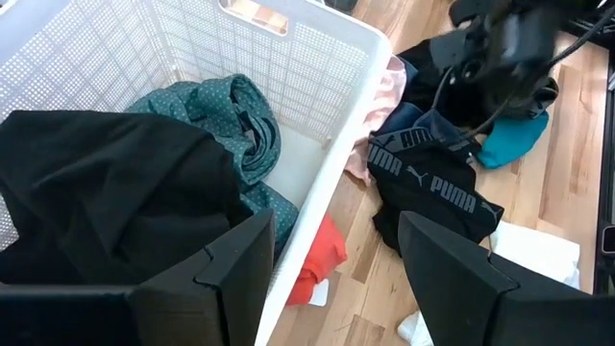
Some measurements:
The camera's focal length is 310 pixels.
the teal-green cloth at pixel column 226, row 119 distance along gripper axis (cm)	32
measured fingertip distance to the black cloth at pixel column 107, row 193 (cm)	21
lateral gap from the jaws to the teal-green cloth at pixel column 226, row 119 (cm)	12 to the left
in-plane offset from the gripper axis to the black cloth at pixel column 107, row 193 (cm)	16 to the left / 4 down
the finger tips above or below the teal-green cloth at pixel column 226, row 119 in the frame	below
